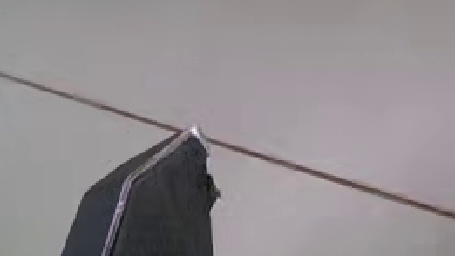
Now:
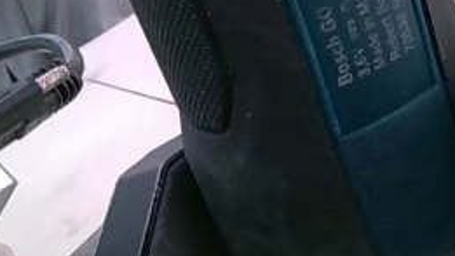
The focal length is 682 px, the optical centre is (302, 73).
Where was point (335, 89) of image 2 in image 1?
out of view
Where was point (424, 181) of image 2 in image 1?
out of view
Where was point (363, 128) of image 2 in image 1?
out of view
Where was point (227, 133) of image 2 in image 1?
out of view
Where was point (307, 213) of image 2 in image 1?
out of view
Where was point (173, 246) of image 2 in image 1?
on the gripper
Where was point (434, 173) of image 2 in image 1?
out of view
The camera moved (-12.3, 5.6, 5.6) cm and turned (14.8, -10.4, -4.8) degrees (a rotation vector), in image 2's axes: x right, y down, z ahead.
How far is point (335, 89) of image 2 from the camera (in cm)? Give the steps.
In image 1: out of view, so can't triangulate
Estimated depth ~ 6.5 cm
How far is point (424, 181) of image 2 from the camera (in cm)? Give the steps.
In image 1: out of view, so can't triangulate
Estimated depth ~ 7.2 cm
